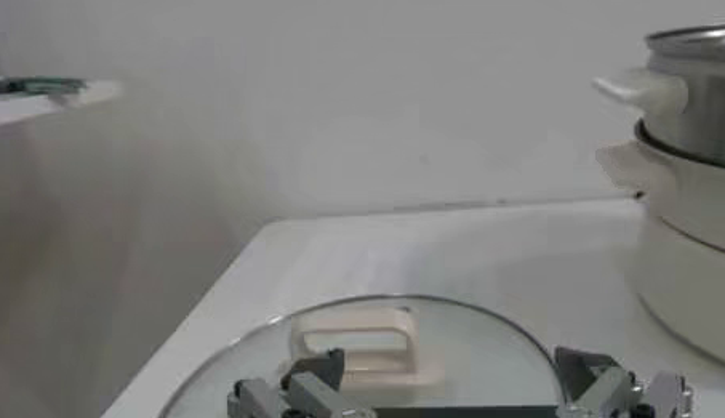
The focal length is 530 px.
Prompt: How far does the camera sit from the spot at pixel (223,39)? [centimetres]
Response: ~67.2 centimetres

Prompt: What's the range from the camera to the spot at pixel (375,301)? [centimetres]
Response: ~49.2 centimetres

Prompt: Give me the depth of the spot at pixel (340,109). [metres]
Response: ~0.683 metres

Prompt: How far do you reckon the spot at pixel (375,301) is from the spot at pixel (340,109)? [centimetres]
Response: ~28.8 centimetres

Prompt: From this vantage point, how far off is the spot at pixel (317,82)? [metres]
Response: ~0.675 metres

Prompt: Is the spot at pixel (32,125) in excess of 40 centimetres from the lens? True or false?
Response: true

